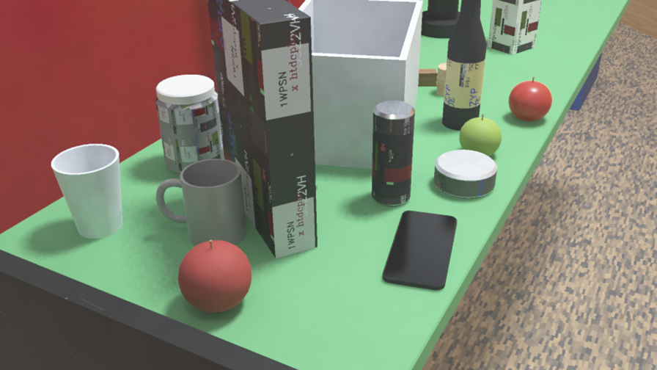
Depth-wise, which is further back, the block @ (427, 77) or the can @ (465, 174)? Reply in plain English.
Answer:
Measured from the camera, the farther of the block @ (427, 77) and the can @ (465, 174) is the block.
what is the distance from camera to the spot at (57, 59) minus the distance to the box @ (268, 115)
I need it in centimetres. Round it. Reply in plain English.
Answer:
The depth of the spot at (57, 59) minus the depth of the box @ (268, 115) comes out to 50 cm.
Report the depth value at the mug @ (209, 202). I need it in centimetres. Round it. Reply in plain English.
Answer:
The mug @ (209, 202) appears at a camera distance of 78 cm.
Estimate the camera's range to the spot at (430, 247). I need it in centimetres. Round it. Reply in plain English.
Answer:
The spot at (430, 247) sits 80 cm from the camera.
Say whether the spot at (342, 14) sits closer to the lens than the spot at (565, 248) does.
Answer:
Yes.
